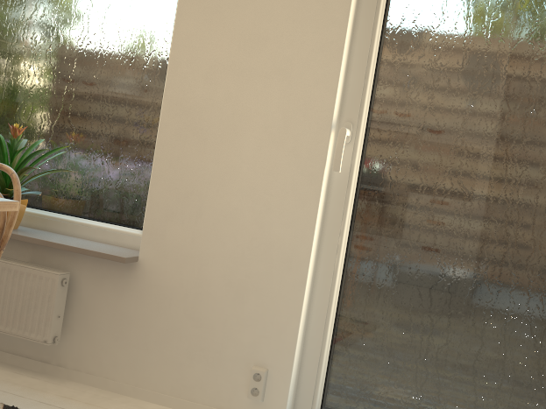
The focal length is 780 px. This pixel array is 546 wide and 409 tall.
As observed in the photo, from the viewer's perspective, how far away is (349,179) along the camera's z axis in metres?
2.78

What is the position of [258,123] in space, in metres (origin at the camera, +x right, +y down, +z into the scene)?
(-0.05, -0.29, 2.81)

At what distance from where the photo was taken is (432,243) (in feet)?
8.89

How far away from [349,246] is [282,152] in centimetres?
42

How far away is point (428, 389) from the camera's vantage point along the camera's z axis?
2.72m

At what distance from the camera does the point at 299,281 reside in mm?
2758

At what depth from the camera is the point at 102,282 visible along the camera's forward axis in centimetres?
304

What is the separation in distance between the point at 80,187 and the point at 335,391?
4.42 ft

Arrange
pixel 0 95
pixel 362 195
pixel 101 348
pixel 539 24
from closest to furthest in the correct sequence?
pixel 539 24
pixel 362 195
pixel 101 348
pixel 0 95

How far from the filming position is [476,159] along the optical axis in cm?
266

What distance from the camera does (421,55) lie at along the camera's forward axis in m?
2.72

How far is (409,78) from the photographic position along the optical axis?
2.73m

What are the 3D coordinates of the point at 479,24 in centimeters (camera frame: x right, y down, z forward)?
(72, -63, 265)

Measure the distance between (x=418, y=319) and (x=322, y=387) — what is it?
1.43ft

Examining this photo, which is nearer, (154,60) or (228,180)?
(228,180)

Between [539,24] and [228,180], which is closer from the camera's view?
[539,24]

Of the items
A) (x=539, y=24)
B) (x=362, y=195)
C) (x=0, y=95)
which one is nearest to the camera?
(x=539, y=24)

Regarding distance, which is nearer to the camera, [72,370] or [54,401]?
[54,401]

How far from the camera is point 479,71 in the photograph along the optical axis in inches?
104

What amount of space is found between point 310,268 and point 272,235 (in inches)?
7.2

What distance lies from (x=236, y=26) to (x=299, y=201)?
0.69 metres

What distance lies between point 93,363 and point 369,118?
55.6 inches

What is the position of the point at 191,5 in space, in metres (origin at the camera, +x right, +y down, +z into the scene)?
(-0.30, -0.74, 2.91)
